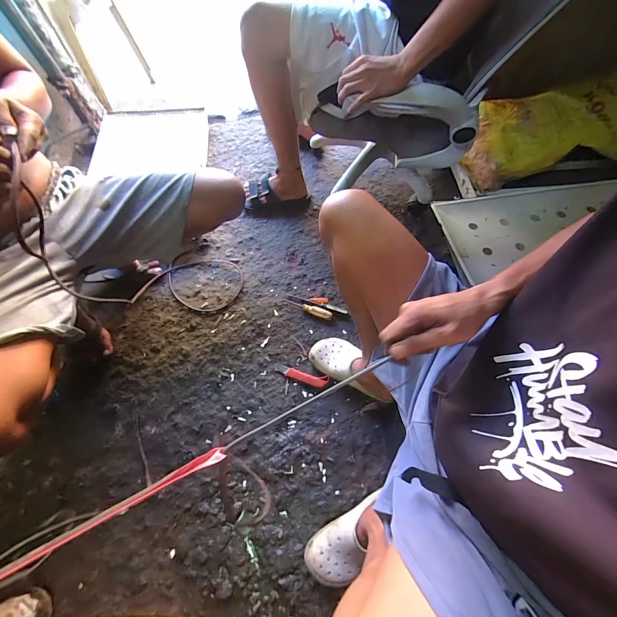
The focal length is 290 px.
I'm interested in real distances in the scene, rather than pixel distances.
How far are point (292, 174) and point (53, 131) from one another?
966 millimetres

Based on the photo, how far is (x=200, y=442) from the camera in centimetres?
76.4

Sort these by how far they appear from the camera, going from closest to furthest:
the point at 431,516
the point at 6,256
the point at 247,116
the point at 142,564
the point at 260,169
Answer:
1. the point at 431,516
2. the point at 6,256
3. the point at 142,564
4. the point at 260,169
5. the point at 247,116

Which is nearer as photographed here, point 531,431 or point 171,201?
point 531,431

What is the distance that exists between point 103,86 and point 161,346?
180.6cm

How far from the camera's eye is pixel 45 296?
0.585 m

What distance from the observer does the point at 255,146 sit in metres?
1.272

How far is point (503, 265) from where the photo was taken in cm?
84.3

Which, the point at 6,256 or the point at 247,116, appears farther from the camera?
the point at 247,116

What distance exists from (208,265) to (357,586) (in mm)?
898

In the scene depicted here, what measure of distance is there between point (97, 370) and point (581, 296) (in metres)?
1.029

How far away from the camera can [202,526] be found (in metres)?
0.690

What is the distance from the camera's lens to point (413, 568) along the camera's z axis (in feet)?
1.221

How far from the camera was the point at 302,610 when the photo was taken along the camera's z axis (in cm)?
61.7

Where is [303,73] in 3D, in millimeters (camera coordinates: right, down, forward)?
(-13, -589, 737)

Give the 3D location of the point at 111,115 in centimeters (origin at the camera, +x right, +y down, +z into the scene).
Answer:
(-90.1, -88.3, 134.6)

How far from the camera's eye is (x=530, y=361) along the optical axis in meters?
0.311

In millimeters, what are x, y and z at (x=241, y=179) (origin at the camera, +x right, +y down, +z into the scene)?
(-268, -519, 1183)

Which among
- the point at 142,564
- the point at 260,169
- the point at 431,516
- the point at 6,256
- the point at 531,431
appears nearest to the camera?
the point at 531,431

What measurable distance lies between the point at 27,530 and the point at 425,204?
141.1 centimetres

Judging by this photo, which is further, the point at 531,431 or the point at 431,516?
the point at 431,516

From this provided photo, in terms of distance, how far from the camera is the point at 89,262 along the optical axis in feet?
2.251

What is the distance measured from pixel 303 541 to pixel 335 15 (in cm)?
116.1
